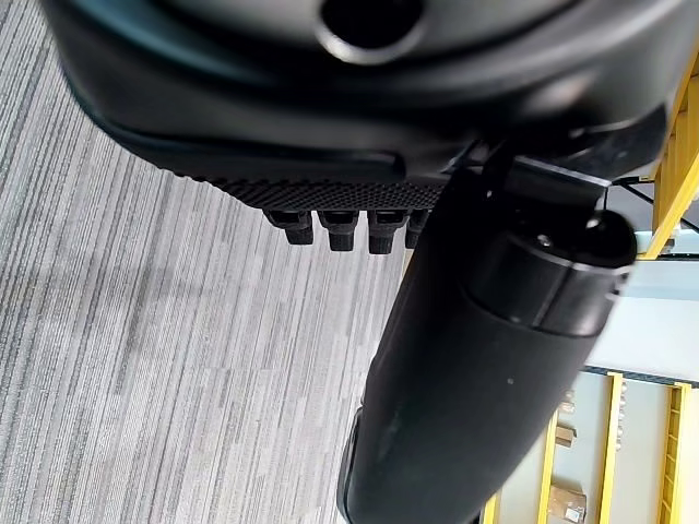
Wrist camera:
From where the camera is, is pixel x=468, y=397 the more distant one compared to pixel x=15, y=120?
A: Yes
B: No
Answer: B
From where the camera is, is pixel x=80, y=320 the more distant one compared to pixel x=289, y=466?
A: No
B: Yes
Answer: A
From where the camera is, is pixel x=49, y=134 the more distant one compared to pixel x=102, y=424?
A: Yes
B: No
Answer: B
